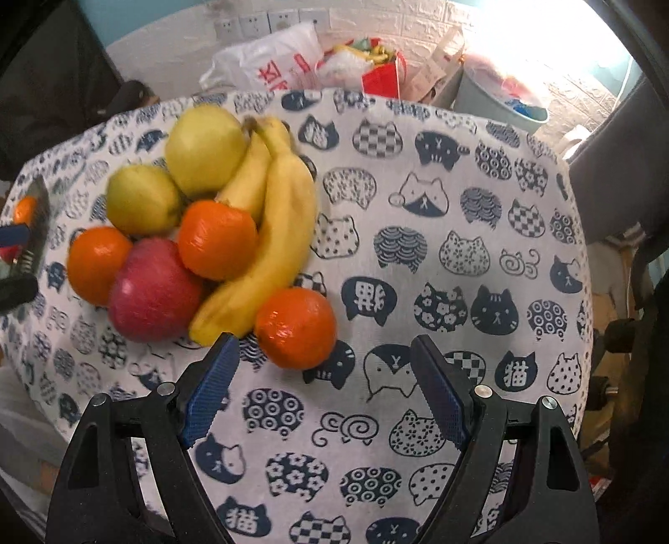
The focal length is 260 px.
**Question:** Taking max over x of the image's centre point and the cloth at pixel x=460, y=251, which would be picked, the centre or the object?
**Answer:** the object

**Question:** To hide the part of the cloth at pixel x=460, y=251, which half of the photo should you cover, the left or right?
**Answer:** right

